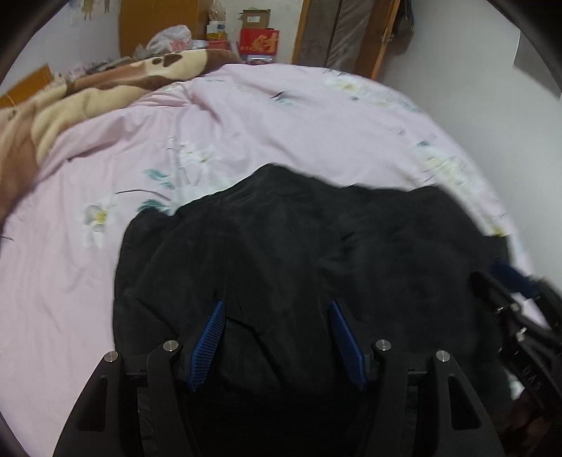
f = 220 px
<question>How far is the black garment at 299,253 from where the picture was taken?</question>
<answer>14.1 centimetres</answer>
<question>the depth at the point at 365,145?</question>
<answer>37.1 centimetres</answer>
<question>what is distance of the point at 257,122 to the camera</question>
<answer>36.2 centimetres</answer>
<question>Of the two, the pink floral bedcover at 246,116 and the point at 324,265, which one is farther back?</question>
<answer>the pink floral bedcover at 246,116</answer>
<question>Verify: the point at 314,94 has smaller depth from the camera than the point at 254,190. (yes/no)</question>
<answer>no</answer>
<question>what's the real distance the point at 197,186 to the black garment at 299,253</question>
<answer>20.1 centimetres</answer>
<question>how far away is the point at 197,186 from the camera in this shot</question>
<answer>27.4 centimetres</answer>
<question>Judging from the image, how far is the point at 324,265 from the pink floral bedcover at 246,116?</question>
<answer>36.6 centimetres</answer>
